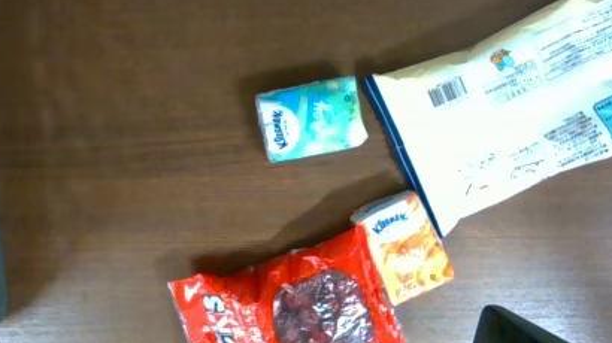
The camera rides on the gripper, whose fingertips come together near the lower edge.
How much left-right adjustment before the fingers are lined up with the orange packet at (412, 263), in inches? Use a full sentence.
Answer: Lining my fingers up with the orange packet at (412, 263) takes a sideways move of 5.2 inches right.
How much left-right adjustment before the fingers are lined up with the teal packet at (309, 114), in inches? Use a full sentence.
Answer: Lining my fingers up with the teal packet at (309, 114) takes a sideways move of 2.0 inches right.
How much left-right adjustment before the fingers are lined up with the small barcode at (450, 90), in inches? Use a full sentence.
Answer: Lining my fingers up with the small barcode at (450, 90) takes a sideways move of 6.0 inches right.
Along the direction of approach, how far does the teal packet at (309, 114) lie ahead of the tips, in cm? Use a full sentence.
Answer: The approach-axis offset between the TCP and the teal packet at (309, 114) is 26.1 centimeters.
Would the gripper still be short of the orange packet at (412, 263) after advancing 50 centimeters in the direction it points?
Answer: no
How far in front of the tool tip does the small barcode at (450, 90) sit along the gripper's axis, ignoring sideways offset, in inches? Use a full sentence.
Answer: The approach-axis offset between the TCP and the small barcode at (450, 90) is 10.6 inches.
